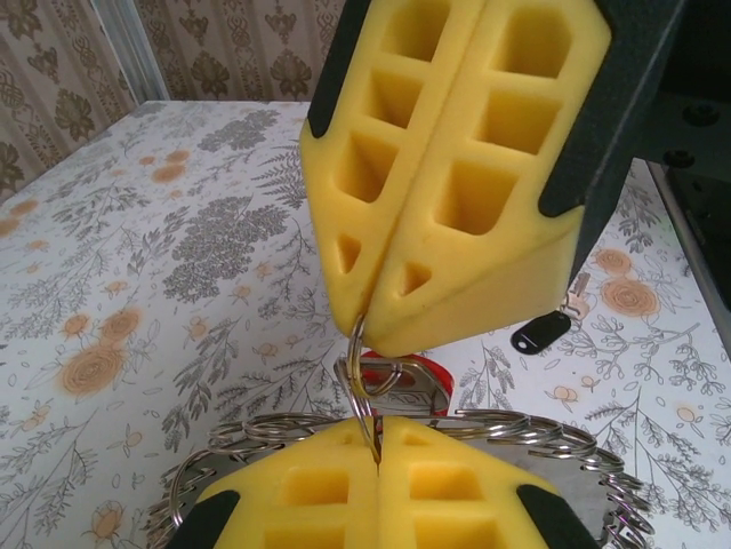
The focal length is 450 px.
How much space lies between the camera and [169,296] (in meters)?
0.373

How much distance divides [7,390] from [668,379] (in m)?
0.451

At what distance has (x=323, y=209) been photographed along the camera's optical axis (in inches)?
3.11

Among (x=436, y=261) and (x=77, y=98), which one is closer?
(x=436, y=261)

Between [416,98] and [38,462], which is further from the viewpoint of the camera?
[38,462]

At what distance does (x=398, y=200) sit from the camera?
0.072 meters

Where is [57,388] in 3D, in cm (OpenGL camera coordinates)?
(-22.2, -8.0, -31.3)

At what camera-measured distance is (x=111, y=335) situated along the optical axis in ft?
1.135

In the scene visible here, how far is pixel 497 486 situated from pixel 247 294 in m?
0.327

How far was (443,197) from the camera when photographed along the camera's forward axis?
0.232ft

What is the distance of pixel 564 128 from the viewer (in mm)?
61

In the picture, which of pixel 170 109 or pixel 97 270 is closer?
pixel 97 270

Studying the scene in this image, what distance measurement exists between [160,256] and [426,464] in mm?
402

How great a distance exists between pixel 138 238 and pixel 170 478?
262mm

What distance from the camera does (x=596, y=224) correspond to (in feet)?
0.244

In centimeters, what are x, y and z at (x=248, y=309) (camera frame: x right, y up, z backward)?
(-9.7, -2.7, -35.5)

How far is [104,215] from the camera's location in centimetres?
47.5
